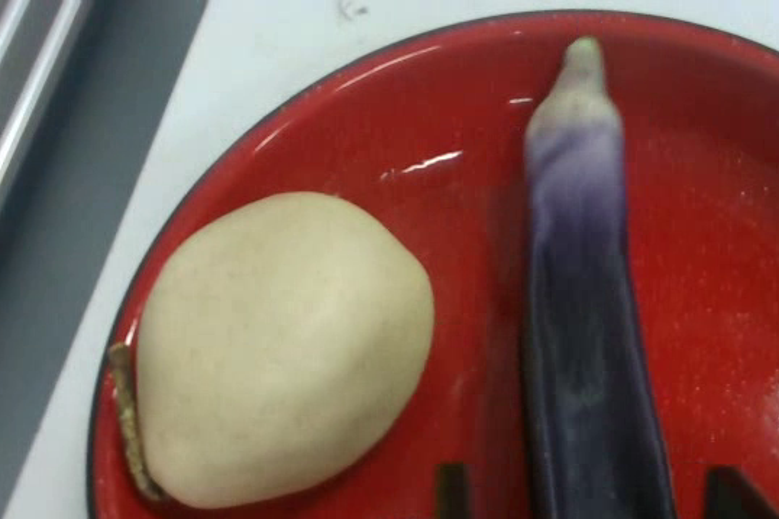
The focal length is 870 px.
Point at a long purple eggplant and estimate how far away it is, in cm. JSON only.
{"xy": [592, 364], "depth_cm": 22.3}
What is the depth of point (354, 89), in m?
0.269
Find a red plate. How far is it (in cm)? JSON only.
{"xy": [746, 190], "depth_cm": 26.4}
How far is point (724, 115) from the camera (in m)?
0.264
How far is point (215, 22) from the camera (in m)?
0.337
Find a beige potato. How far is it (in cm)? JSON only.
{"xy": [275, 350], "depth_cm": 20.7}
